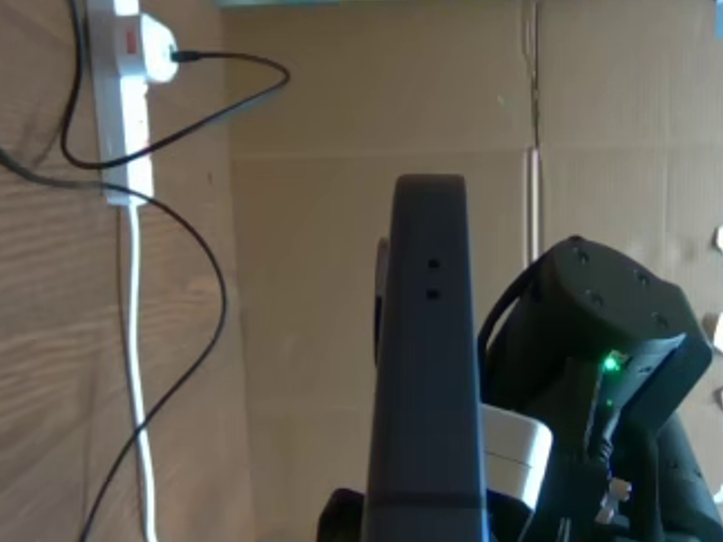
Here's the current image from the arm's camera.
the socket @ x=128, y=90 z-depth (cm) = 62.6
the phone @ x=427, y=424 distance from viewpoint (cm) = 8.1
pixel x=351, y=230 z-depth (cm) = 108.7
